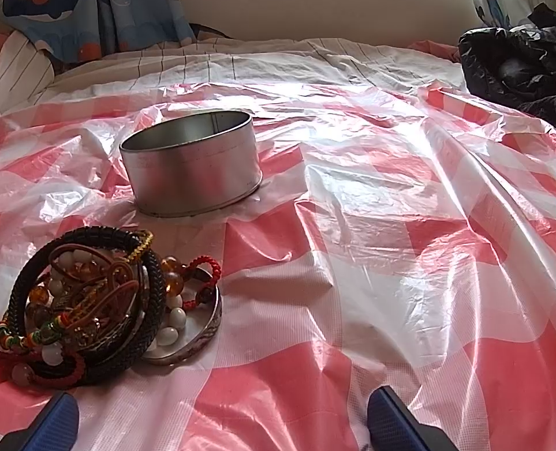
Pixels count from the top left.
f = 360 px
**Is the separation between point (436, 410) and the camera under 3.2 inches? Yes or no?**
No.

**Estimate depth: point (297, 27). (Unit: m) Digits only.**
1.031

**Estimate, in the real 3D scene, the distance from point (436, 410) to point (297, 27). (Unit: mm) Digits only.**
1167

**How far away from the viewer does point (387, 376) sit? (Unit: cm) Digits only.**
11.8

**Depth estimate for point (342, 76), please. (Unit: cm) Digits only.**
73.6

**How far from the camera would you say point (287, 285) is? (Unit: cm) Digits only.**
16.0

